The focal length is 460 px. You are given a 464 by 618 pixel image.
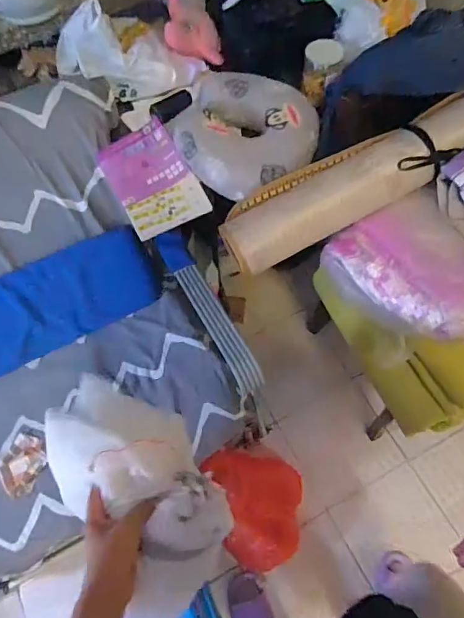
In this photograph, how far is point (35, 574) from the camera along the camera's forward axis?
125.3cm

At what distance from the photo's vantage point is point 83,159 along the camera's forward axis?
3.221ft

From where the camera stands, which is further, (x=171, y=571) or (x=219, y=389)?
(x=219, y=389)

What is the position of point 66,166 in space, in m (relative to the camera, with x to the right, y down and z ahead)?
(-0.359, -0.309, 0.977)

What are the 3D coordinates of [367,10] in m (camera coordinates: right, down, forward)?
(0.268, -0.594, 0.910)

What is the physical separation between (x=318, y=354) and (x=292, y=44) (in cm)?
88.5

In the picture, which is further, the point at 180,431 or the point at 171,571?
the point at 180,431

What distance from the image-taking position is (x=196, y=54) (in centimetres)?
102.2

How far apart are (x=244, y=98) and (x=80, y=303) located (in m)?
0.629

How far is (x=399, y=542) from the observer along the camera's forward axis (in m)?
1.292

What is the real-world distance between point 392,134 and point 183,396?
0.725 meters

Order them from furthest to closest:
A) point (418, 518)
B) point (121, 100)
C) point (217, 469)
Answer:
point (418, 518)
point (217, 469)
point (121, 100)

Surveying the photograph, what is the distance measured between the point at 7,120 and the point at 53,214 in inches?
8.37

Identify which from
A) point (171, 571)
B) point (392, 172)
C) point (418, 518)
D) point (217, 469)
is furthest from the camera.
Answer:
point (418, 518)

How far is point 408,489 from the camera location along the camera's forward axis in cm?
132.8

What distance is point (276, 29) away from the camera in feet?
3.292

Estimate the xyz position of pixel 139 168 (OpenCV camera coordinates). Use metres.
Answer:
(-0.197, -0.297, 0.954)

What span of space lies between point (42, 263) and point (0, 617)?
0.919 m

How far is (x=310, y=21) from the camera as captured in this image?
0.981 metres

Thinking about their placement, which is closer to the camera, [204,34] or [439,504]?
[204,34]

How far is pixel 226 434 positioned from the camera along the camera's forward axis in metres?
1.114

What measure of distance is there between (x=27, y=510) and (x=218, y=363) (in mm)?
534

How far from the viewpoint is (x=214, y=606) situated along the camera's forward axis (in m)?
1.186
